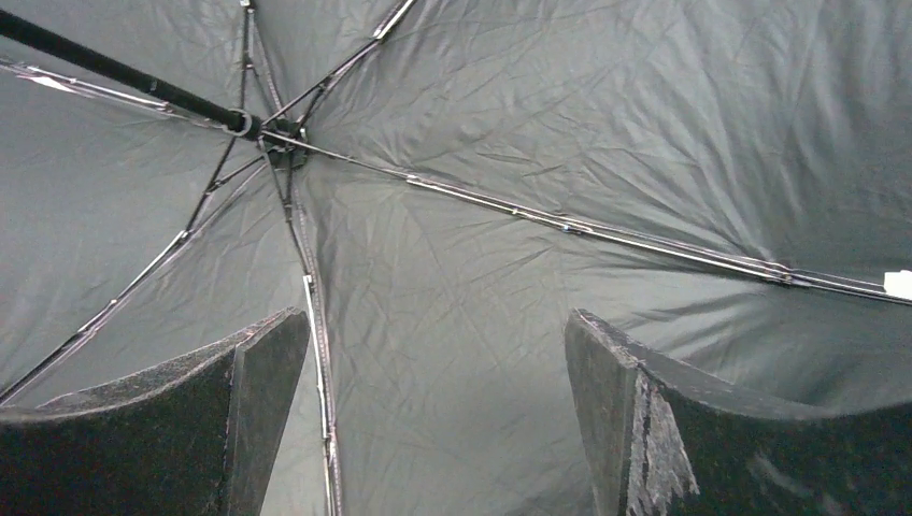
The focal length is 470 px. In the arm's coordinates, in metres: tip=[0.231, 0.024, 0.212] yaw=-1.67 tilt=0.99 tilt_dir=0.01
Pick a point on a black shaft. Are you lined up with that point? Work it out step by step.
Black shaft: pixel (45, 43)
Where the gripper would land if it went straight down: (485, 316)
Error right in the image ≈ -0.163 m
Error up in the image ≈ 0.112 m
Image right, in the arm's axes = (cos(yaw), sin(yaw)) = (cos(-1.67), sin(-1.67)) = (-0.099, -0.995)
Image up, in the arm's axes = (-sin(yaw), cos(yaw)) = (0.995, -0.099)
Move = error right * image right + error up * image up = -0.163 * (-0.099, -0.995) + 0.112 * (0.995, -0.099) = (0.128, 0.151) m
Goal = tip + move = (0.231, 0.024) + (0.128, 0.151) = (0.359, 0.175) m
Distance to move = sqrt(0.128^2 + 0.151^2) = 0.198 m
Lined up (within 0.02 m)? 0.198 >= 0.02, so no
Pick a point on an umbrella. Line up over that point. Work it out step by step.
Umbrella: pixel (431, 171)
Where the gripper would land if it went straight down: (485, 316)
Error right in the image ≈ -0.039 m
Error up in the image ≈ 0.112 m
Image right, in the arm's axes = (cos(yaw), sin(yaw)) = (cos(-1.67), sin(-1.67)) = (-0.099, -0.995)
Image up, in the arm's axes = (-sin(yaw), cos(yaw)) = (0.995, -0.099)
Move = error right * image right + error up * image up = -0.039 * (-0.099, -0.995) + 0.112 * (0.995, -0.099) = (0.115, 0.028) m
Goal = tip + move = (0.231, 0.024) + (0.115, 0.028) = (0.346, 0.052) m
Distance to move = sqrt(0.115^2 + 0.028^2) = 0.118 m
Lined up before the move (within 0.02 m)? 0.118 >= 0.02, so no
